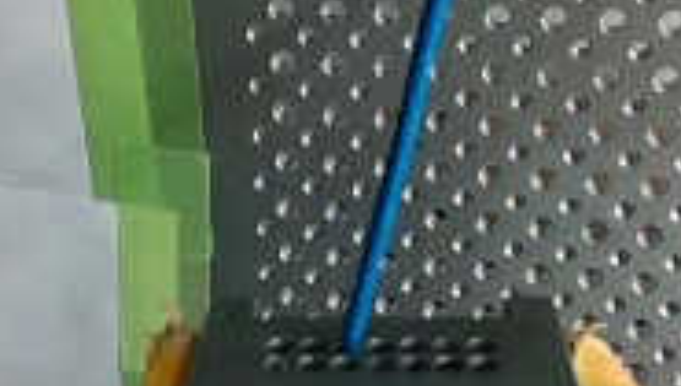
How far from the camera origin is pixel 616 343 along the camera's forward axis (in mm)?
434

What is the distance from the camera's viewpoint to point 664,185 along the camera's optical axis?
0.406m

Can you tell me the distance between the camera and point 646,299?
42.2 cm

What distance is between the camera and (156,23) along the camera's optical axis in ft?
1.386

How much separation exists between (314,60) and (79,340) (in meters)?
0.174

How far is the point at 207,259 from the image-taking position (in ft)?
1.502

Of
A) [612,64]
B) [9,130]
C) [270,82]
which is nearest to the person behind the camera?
[612,64]

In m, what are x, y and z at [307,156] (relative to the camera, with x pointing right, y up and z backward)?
(-0.013, 0.014, -0.430)

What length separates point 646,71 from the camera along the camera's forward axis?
0.388 meters

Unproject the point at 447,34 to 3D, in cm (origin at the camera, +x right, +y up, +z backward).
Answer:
(3.8, 5.7, -39.9)

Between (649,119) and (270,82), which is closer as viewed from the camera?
(649,119)

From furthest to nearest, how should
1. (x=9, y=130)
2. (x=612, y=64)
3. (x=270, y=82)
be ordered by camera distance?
(x=9, y=130) → (x=270, y=82) → (x=612, y=64)

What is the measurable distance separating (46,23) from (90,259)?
10.1cm

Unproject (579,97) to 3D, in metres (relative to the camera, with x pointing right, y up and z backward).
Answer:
(0.087, 0.035, -0.400)

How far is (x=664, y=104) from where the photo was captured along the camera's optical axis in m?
0.391

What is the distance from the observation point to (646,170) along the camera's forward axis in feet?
1.321

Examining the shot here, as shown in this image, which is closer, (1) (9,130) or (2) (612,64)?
(2) (612,64)

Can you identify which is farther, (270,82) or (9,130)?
(9,130)

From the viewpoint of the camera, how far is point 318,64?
41.4 centimetres

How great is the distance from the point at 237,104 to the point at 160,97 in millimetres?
31

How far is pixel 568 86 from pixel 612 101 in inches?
0.65

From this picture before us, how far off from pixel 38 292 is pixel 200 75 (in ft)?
0.435

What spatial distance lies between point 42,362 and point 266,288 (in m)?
0.120
